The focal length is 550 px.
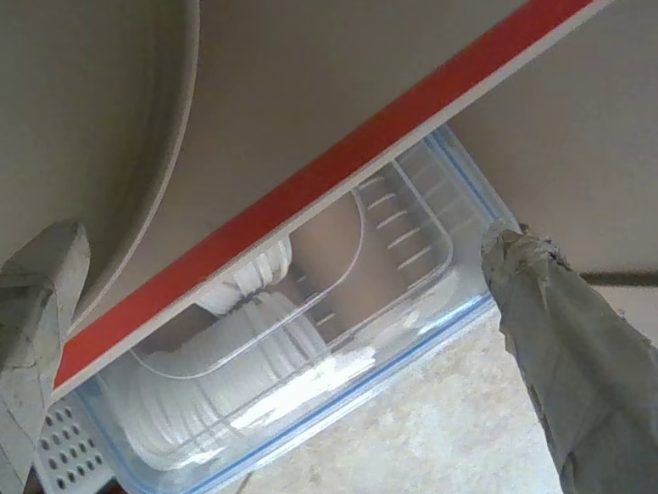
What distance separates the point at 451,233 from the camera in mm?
341

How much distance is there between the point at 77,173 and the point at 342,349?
0.228 m

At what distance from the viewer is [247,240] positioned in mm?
151

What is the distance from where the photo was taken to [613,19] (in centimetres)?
19.6

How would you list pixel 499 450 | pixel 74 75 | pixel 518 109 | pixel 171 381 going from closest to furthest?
pixel 74 75, pixel 518 109, pixel 171 381, pixel 499 450

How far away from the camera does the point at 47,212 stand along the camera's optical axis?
0.518 feet

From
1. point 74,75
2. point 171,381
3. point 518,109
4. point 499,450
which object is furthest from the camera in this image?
point 499,450

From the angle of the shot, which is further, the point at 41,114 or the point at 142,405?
the point at 142,405

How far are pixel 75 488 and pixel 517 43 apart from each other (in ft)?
1.447

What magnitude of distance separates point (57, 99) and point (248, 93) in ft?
0.189

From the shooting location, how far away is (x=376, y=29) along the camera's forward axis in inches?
6.10

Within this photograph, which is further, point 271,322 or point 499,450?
point 499,450

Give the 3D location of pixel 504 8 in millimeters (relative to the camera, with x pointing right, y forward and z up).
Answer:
(45, 152, 62)

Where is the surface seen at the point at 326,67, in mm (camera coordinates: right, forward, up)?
(-1, 155, 50)

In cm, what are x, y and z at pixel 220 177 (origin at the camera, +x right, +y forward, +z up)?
(-3.1, 15.6, 2.0)

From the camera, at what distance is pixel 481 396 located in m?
0.630

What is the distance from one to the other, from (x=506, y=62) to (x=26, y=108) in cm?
13.8

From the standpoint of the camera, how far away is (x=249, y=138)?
0.510ft

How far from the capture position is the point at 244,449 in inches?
13.56

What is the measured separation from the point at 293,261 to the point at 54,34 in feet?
0.836

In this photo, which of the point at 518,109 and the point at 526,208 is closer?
the point at 518,109

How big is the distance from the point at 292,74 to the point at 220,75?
0.069 ft

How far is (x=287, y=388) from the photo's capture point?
34.8cm
